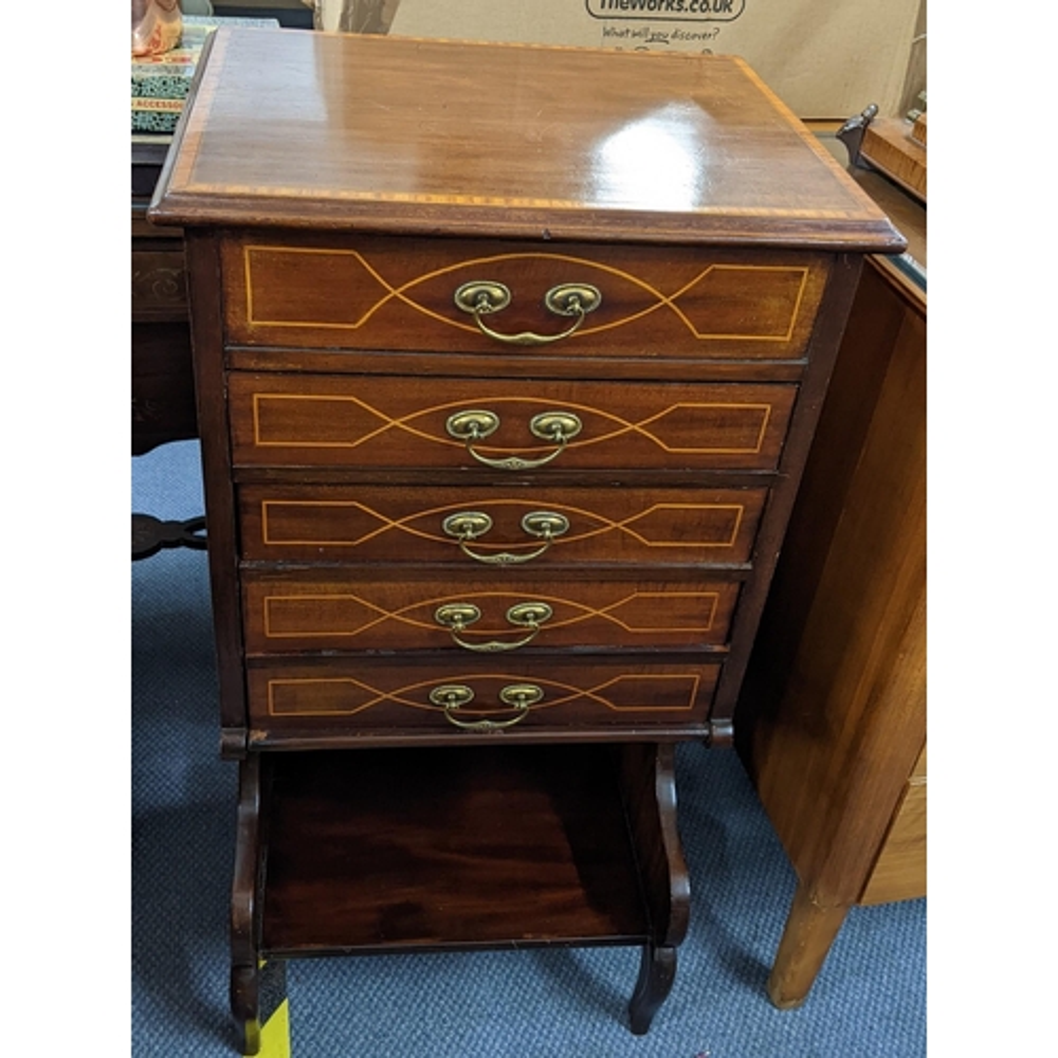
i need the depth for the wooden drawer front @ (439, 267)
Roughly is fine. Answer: 1.3 metres or so.
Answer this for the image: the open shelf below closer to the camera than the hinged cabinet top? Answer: no
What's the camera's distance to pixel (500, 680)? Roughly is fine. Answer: Estimated at 1.5 metres.
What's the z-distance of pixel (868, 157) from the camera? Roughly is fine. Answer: Looks like 1.6 metres.
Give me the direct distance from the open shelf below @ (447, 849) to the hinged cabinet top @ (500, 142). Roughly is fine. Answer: roughly 0.7 metres
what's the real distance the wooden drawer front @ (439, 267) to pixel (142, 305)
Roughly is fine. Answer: Just about 0.5 metres.
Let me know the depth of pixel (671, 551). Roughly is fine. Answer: Depth: 1.4 metres.
